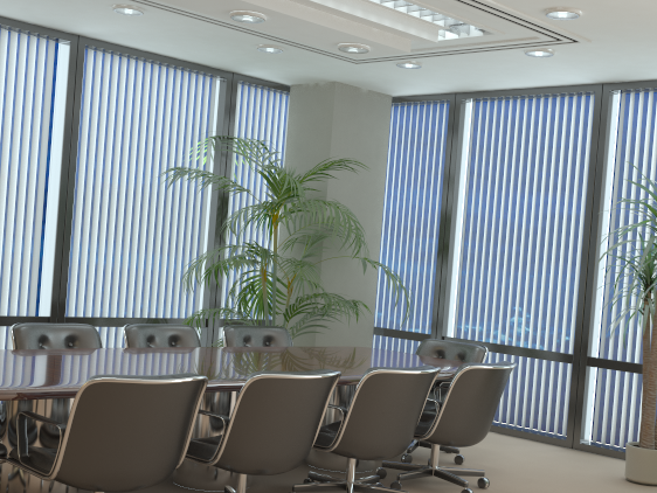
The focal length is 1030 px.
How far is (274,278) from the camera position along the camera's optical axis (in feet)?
28.9

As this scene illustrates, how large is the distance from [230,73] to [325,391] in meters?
4.86

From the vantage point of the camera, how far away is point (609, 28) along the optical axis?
665 cm

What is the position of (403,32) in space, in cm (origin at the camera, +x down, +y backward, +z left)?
(-140, -678, -49)

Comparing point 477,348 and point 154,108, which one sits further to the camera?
point 154,108

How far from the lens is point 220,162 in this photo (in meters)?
9.40

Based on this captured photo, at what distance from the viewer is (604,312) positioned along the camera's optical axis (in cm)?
849

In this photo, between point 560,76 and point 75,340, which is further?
point 560,76

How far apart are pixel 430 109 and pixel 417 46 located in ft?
7.58

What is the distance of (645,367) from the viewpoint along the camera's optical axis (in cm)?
739

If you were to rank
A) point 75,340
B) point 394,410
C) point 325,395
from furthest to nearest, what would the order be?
point 75,340 → point 394,410 → point 325,395

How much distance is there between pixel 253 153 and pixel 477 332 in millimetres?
2667

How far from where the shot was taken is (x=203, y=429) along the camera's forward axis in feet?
19.9

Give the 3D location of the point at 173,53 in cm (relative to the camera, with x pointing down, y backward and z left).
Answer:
(-163, -875, 130)

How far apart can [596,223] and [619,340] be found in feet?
3.20

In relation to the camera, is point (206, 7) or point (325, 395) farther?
point (206, 7)

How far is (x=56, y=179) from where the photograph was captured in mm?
8282

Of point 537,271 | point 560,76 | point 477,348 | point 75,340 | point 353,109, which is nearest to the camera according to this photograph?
point 75,340

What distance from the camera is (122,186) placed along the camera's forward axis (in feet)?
28.8

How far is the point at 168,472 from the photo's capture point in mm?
4756

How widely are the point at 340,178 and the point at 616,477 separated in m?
3.73

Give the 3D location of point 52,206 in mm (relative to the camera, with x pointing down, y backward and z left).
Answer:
(-321, -8312, 2218)

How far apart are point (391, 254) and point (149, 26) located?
3590 mm
